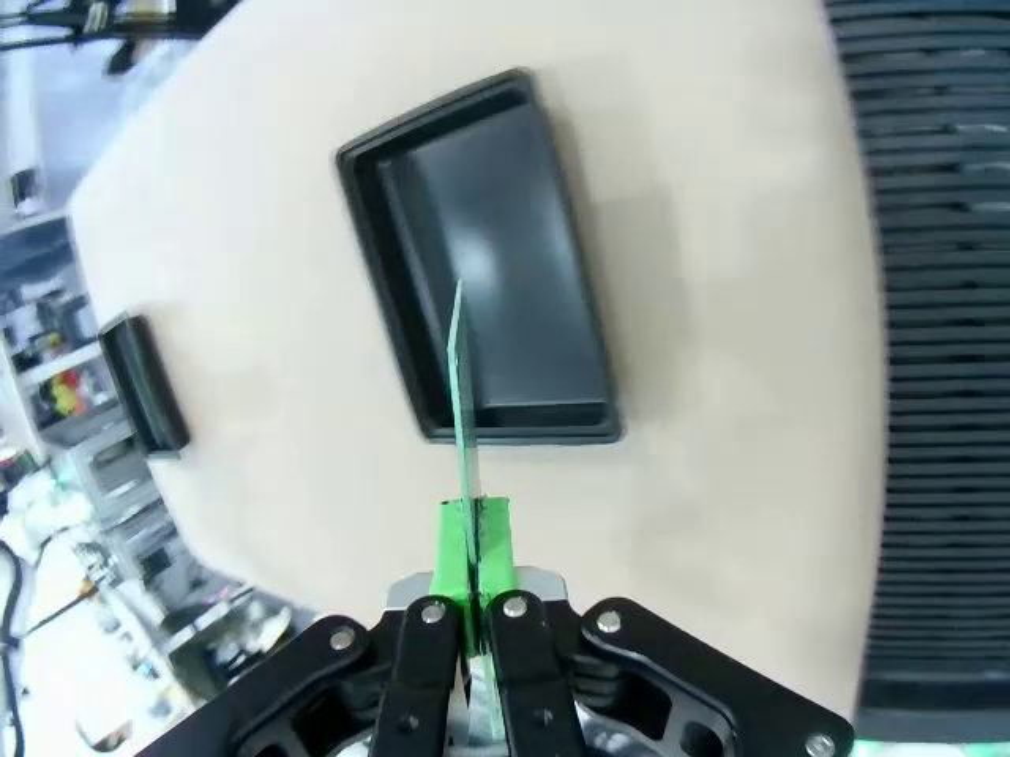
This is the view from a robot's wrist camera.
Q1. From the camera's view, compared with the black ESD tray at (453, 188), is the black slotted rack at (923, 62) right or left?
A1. right

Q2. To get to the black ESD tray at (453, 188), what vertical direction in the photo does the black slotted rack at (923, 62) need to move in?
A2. down

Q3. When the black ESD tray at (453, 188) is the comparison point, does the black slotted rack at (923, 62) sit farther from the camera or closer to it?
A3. closer

